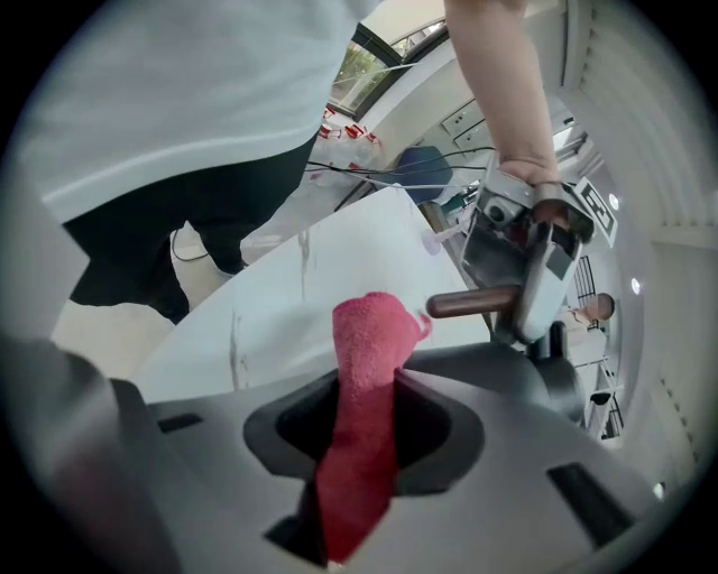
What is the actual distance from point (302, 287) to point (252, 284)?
0.059 m

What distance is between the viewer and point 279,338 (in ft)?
0.562

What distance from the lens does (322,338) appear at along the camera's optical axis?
20.5 cm

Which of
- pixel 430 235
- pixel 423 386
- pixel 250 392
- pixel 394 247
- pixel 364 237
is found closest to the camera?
pixel 423 386

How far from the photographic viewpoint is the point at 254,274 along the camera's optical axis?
17.0 centimetres

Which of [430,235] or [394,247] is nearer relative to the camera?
[394,247]

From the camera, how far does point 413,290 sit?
36.0 cm

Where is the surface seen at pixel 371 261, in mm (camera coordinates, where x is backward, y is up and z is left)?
(-298, 40, -12)

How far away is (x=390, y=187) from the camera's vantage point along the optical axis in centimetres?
41.8

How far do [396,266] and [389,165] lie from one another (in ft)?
4.427

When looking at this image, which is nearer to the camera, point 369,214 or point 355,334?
point 355,334

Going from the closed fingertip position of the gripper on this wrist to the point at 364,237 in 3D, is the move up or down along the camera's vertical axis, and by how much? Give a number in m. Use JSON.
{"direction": "up", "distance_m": 0.139}

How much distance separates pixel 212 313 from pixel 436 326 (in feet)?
1.414

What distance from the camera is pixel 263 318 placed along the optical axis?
0.542 ft

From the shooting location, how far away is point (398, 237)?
1.220 feet

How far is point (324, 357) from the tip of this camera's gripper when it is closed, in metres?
0.109

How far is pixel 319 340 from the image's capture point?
0.660 feet

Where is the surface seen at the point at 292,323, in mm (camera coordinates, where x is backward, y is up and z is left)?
(-185, -46, 84)

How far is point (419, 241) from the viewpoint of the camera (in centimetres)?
42.7

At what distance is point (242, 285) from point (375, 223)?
261 mm

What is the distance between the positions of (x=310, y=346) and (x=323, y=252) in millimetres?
130

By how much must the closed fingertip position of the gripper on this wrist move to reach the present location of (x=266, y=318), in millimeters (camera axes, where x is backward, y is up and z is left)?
(-61, 15, 100)

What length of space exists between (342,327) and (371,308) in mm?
21

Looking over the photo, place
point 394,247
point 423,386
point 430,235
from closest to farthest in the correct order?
1. point 423,386
2. point 394,247
3. point 430,235

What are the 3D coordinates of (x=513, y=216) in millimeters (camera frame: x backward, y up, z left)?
(-127, 65, -144)

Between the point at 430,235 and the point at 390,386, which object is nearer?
the point at 390,386

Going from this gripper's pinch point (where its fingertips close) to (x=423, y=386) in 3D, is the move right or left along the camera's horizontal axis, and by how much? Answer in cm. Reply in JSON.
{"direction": "right", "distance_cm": 3.6}
